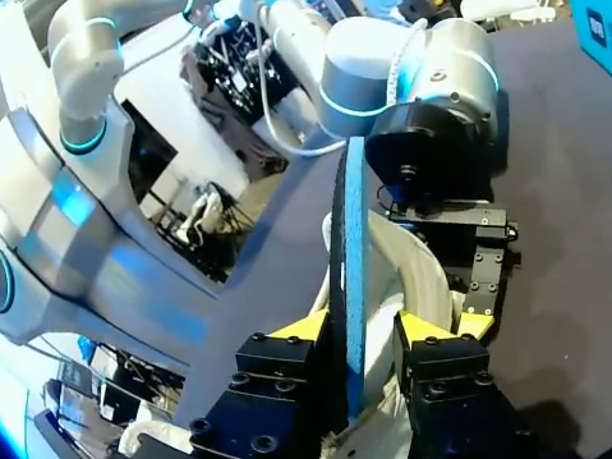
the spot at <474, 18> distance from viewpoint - 85.1 centimeters
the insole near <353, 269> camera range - 9.2 centimeters
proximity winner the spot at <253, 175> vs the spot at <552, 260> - the spot at <552, 260>
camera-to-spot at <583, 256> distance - 11.7 centimeters
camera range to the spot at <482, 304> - 13.2 centimeters
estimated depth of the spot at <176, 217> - 247.9 centimeters
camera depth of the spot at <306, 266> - 33.6 centimeters
